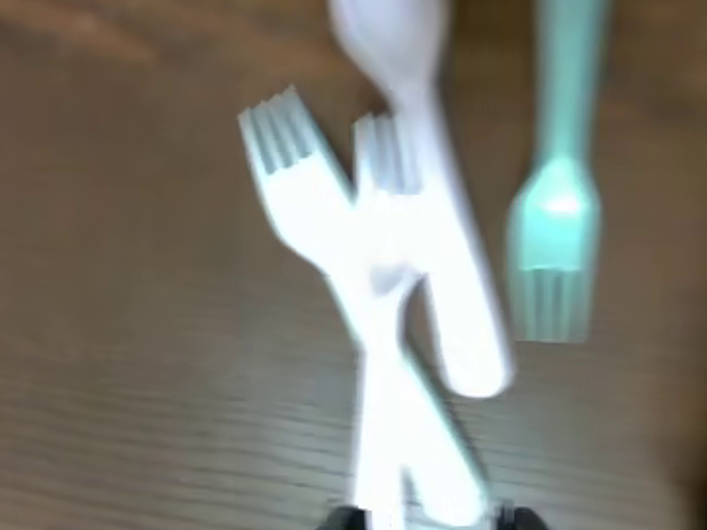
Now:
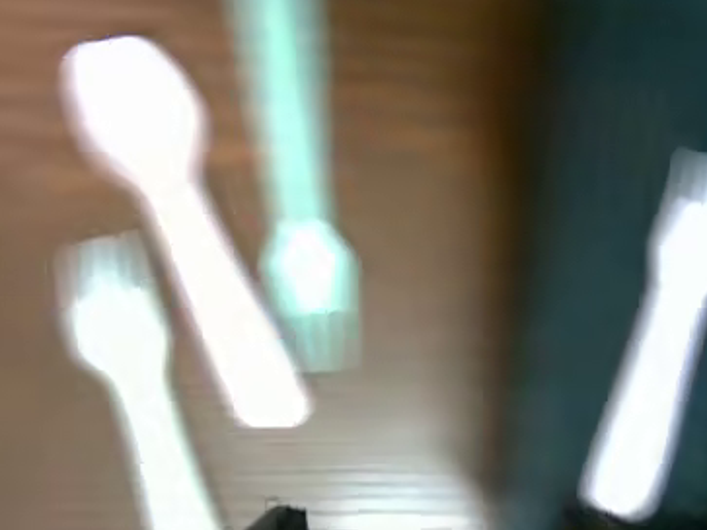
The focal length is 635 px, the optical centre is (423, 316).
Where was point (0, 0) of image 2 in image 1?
out of view
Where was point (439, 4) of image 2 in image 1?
out of view
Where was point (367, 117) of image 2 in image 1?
[656, 36]
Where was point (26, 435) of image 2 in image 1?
[194, 359]
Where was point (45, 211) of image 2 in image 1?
[252, 100]
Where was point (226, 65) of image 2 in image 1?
out of view
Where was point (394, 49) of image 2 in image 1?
out of view
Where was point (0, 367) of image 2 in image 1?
[176, 277]
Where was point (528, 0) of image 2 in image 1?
out of view
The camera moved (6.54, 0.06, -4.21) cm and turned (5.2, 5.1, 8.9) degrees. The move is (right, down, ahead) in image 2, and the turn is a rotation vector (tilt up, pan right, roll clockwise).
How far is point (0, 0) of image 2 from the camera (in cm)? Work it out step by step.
Same point in image 1: out of view, so can't triangulate
Estimated depth: about 23.8 cm
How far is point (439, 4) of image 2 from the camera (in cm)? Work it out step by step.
Same point in image 1: out of view, so can't triangulate
Estimated depth: about 25.4 cm
